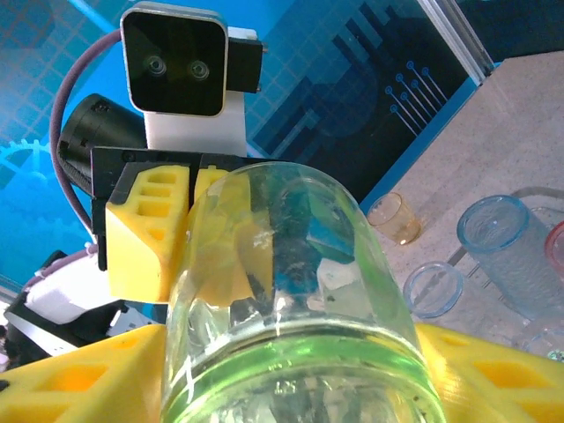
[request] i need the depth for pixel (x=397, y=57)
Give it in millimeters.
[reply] approximately 764mm
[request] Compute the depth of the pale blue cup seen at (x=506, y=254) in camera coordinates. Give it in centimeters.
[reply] approximately 31.0cm
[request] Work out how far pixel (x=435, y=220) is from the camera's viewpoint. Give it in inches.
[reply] approximately 24.1in
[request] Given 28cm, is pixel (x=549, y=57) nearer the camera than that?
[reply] nope
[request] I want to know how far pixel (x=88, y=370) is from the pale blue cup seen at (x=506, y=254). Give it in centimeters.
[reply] approximately 34.2cm
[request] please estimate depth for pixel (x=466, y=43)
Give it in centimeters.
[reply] approximately 76.5cm
